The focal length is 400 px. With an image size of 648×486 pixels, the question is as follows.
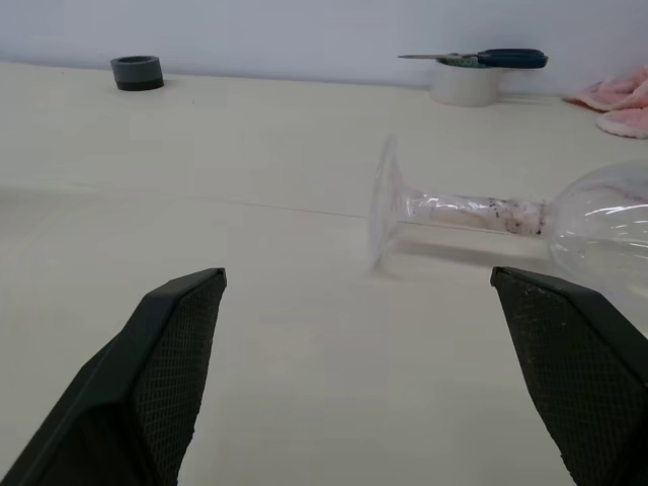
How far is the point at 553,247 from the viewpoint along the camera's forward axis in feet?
0.701

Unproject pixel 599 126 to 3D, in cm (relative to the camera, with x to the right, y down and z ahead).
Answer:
(31.0, -13.2, 43.8)

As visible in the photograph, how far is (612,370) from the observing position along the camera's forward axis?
62mm

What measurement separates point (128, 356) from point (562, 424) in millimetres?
77

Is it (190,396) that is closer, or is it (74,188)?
(190,396)

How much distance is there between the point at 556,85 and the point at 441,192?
1.276 feet

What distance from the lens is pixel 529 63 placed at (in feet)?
1.553

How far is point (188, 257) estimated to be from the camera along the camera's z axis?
0.717 feet

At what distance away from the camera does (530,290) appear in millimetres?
85

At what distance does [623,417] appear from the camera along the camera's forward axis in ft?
0.197

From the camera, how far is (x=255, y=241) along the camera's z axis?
9.24 inches

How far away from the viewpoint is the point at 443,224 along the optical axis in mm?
234

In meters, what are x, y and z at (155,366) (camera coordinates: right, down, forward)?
(-0.026, 0.019, 0.063)

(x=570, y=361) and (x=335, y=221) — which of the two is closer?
(x=570, y=361)

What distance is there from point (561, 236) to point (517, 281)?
0.510 feet

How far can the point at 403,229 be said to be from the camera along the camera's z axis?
0.796 feet

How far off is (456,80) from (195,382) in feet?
1.675

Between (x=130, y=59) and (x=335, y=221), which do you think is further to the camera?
(x=130, y=59)

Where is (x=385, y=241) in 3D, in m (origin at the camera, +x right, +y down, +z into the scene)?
(0.038, -0.002, 0.233)

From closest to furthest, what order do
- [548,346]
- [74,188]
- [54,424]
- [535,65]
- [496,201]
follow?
1. [54,424]
2. [548,346]
3. [496,201]
4. [74,188]
5. [535,65]

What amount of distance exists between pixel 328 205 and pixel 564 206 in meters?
0.140

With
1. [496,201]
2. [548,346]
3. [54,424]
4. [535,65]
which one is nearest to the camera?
[54,424]
